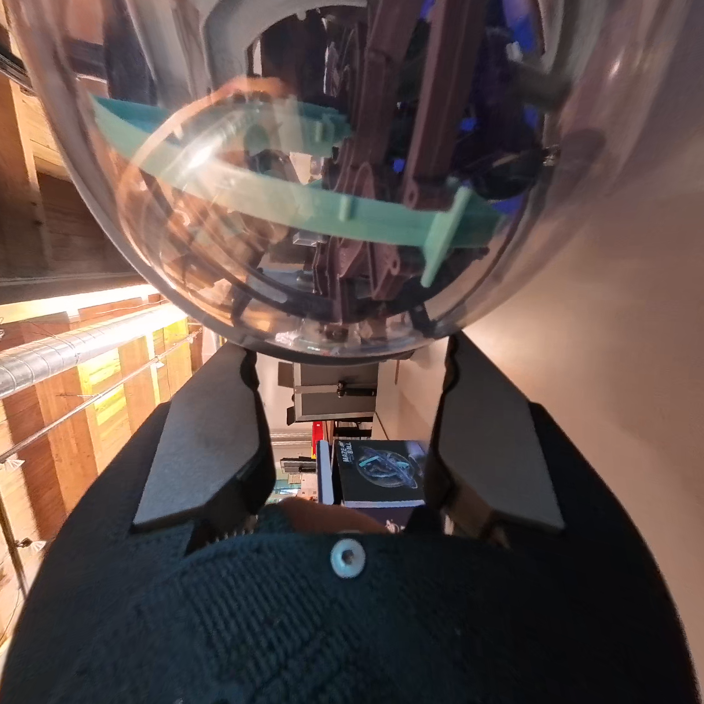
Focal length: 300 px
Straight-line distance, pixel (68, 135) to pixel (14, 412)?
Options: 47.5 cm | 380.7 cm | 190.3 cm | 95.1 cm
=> 380.7 cm
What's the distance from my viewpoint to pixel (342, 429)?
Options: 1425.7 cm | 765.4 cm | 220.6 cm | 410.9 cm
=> 410.9 cm
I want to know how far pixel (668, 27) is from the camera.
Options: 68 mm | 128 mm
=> 68 mm
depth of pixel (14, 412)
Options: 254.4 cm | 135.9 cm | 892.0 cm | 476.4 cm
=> 254.4 cm
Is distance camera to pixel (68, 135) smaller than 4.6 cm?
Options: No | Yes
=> No
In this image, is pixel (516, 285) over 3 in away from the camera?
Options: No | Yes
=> Yes
